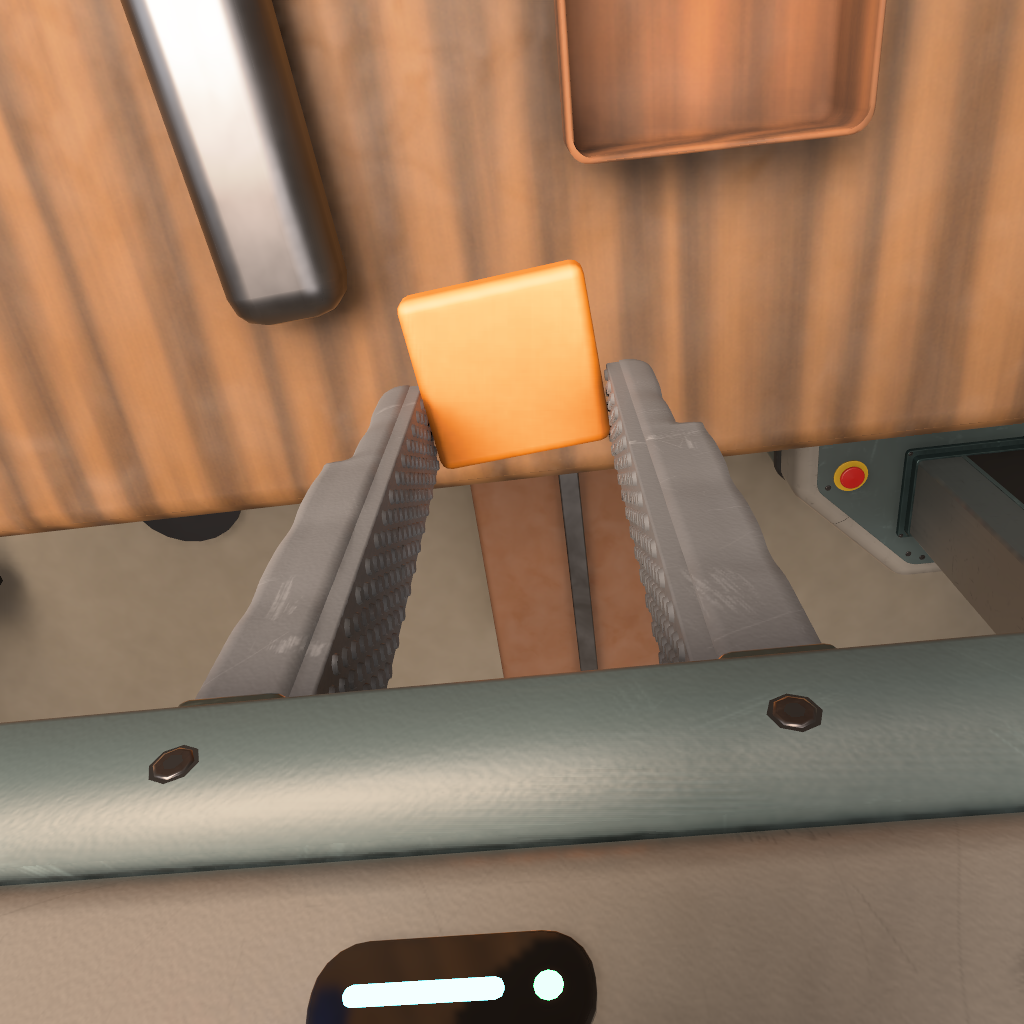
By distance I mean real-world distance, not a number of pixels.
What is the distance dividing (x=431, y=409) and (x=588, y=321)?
4.4 centimetres

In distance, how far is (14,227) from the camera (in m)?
0.406

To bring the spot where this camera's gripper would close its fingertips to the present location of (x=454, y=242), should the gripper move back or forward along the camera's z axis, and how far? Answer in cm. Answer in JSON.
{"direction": "forward", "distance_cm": 20.0}

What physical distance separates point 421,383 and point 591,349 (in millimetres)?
42

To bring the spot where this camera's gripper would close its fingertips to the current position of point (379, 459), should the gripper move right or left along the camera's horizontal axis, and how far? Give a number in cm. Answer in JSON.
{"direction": "left", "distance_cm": 2.9}

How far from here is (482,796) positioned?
0.220 ft

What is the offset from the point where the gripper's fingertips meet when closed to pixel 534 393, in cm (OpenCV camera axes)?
(0.4, -0.4, -1.4)

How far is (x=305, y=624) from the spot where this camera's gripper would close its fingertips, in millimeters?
108

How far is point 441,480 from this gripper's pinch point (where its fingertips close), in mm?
272

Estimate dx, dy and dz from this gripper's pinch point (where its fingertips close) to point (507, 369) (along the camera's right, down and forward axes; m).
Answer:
(-0.003, -0.009, -0.016)

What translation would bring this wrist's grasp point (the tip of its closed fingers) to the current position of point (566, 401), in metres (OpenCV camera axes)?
(0.012, -0.002, -0.013)

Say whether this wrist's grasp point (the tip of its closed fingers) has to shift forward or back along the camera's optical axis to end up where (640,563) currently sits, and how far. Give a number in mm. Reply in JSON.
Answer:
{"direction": "back", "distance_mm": 59}

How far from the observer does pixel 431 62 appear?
0.368m

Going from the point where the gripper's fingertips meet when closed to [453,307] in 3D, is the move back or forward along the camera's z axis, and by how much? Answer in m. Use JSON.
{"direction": "back", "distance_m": 0.023}

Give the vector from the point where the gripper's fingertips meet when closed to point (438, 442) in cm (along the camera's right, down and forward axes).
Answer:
(-2.1, 0.7, -0.6)

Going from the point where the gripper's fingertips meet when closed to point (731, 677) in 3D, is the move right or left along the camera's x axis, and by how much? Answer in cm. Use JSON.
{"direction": "right", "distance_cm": 1.9}

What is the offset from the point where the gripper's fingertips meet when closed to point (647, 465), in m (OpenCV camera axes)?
(0.023, 0.017, -0.062)

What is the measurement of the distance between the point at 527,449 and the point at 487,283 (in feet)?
0.139

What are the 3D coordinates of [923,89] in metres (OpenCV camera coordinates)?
(0.194, -0.199, 0.370)

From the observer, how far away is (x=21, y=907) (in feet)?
0.205
